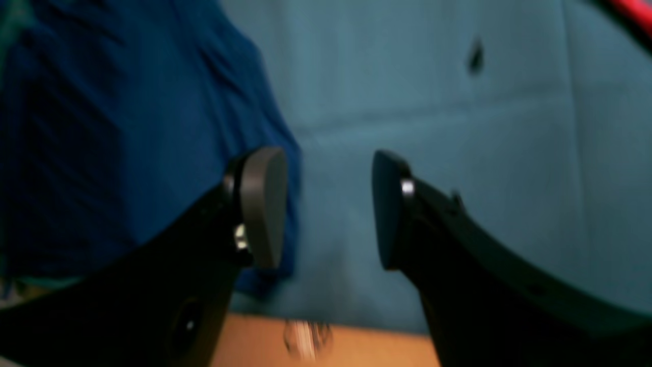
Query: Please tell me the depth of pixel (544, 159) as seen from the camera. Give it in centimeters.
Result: It's 18.6 cm away.
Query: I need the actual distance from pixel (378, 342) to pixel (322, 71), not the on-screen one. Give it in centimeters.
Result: Around 23.0 cm, point to point.
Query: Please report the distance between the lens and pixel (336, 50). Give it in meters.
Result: Estimated at 0.225 m.
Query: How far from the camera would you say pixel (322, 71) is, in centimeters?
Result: Roughly 23.1 cm from the viewpoint.
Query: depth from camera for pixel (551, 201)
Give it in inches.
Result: Its depth is about 7.4 in.
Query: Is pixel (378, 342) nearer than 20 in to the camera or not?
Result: Yes
